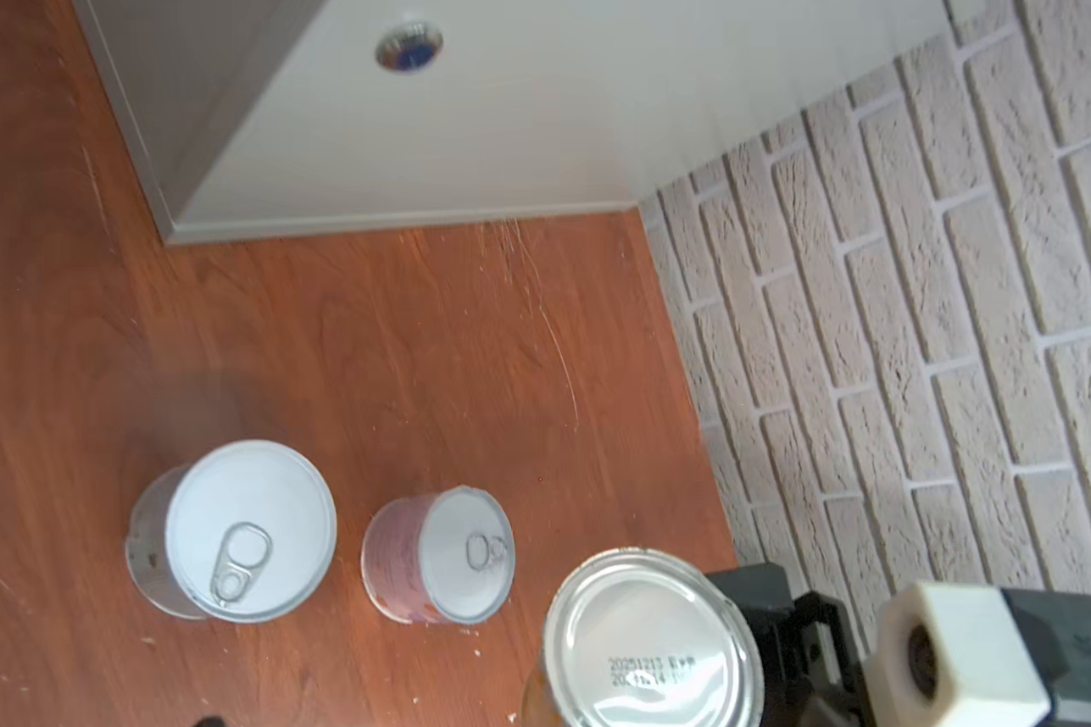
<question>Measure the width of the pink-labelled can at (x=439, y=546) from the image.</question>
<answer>9.4 centimetres</answer>
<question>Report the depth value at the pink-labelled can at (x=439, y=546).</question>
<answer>32.8 centimetres</answer>
